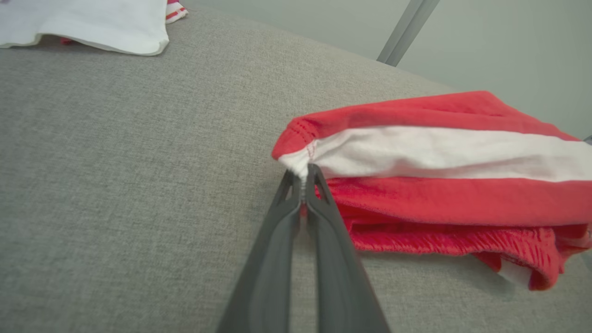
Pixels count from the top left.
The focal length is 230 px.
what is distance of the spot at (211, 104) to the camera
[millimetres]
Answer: It's 167 millimetres away.
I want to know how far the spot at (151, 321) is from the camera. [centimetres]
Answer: Its depth is about 8.9 centimetres.
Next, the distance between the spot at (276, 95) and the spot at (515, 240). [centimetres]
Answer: My estimate is 18.7 centimetres.
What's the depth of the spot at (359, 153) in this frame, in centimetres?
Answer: I'd say 11.2 centimetres.
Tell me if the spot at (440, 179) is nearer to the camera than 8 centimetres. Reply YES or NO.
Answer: NO.
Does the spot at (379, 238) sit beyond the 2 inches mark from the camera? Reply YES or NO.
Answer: YES.
